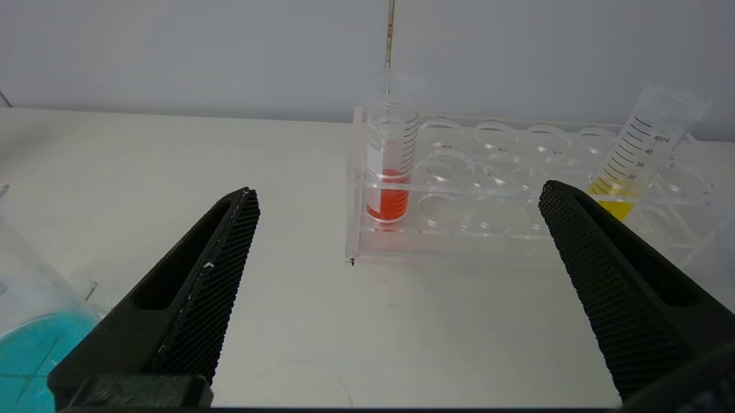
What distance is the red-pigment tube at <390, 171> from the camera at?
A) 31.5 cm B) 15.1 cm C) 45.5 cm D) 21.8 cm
D
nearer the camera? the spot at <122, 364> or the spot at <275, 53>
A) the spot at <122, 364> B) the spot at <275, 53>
A
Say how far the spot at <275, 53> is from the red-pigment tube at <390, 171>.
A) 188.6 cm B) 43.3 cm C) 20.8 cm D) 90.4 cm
C
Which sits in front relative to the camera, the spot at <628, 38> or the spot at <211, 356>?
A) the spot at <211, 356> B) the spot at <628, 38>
A
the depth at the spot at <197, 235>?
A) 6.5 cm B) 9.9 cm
B
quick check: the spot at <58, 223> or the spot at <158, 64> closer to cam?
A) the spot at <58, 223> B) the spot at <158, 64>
A
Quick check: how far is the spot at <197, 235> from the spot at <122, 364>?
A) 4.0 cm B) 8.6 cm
A
